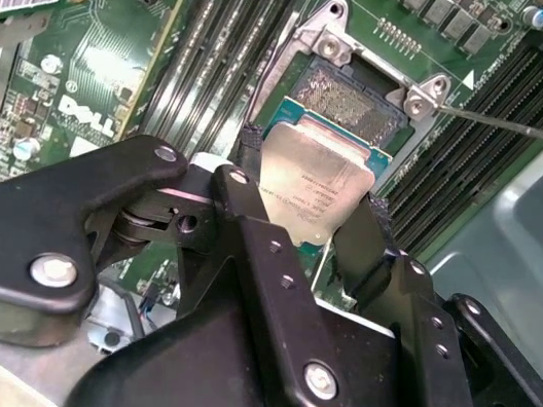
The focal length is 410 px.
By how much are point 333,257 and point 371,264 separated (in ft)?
0.32

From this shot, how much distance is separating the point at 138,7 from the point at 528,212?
19.5cm

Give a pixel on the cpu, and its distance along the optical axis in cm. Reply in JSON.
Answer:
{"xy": [317, 180], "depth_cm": 14.6}

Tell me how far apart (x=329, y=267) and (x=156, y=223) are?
144 mm

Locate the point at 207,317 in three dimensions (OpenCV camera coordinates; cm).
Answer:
(-1.1, 2.0, 7.0)

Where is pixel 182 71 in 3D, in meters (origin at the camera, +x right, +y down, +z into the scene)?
(-0.038, -0.056, 0.175)

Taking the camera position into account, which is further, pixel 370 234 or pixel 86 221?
pixel 370 234

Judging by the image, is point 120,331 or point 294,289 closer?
point 294,289

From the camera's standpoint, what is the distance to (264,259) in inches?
3.14

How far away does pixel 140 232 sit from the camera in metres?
0.10

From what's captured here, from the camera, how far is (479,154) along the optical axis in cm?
19.0

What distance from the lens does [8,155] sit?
0.20m

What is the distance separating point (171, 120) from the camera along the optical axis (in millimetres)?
186

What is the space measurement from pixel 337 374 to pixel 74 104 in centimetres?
17.6

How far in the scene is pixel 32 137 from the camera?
0.645 ft

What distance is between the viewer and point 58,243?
0.213 ft

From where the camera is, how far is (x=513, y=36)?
0.550ft

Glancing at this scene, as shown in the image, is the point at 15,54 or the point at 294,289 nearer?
the point at 294,289
